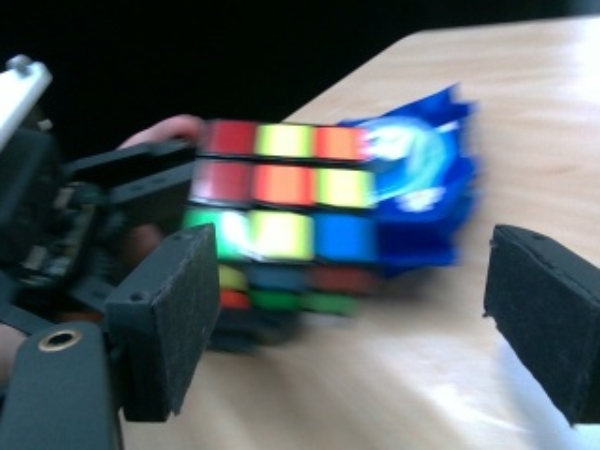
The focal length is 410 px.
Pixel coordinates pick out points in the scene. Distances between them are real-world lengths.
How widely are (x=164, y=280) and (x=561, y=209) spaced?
0.820ft

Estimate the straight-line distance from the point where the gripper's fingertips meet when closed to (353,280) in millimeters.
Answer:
35

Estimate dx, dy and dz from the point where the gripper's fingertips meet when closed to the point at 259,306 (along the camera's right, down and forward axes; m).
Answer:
(-0.029, 0.023, 0.037)

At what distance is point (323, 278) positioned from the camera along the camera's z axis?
0.468 feet

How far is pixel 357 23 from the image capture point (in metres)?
1.31

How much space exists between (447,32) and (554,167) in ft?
1.21

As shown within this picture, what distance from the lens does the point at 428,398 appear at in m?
0.19

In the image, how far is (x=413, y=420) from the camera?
0.18m

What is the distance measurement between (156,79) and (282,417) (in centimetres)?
98.9

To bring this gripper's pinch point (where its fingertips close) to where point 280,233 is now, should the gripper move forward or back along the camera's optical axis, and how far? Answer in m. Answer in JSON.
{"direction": "forward", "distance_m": 0.031}

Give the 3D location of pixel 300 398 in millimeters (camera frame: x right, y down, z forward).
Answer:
(1, 94, 220)

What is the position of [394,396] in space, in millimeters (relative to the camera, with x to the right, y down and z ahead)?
(47, 84, 198)

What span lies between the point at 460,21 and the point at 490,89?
1.12m

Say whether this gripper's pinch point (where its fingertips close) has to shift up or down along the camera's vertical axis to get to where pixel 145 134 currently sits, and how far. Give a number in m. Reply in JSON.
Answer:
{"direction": "up", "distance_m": 0.052}

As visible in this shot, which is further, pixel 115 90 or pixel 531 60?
pixel 115 90

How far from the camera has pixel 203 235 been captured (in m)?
0.09

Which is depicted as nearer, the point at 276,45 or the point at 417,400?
the point at 417,400

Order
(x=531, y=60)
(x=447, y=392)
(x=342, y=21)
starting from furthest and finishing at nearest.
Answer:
(x=342, y=21) > (x=531, y=60) > (x=447, y=392)

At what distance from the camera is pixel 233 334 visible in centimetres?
15.1

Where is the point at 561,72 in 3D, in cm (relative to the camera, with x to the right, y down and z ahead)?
(23.7, -13.8, 35.4)

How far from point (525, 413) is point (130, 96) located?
1.04m

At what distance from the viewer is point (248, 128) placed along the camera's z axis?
0.561 ft

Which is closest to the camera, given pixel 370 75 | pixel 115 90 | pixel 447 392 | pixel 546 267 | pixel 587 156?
pixel 546 267

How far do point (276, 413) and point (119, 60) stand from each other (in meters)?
0.98

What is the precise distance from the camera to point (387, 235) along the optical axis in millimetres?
222

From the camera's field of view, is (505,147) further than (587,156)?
Yes

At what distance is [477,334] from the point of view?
203 mm
